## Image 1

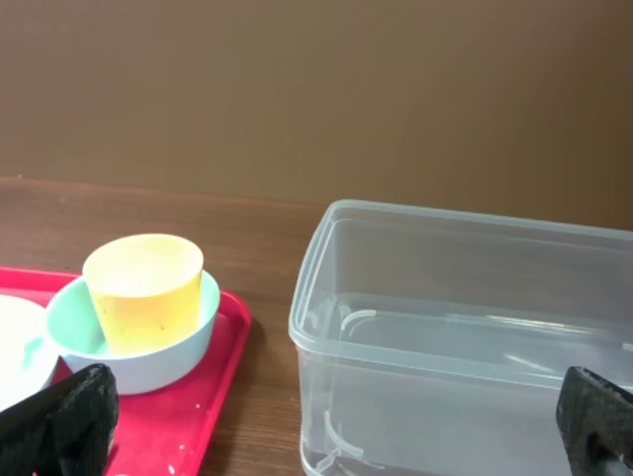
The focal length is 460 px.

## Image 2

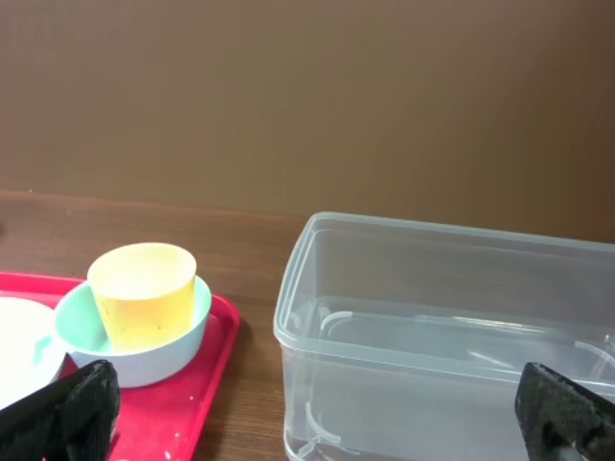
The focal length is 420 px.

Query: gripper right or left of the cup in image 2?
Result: Right.
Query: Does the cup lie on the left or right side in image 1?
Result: Left.
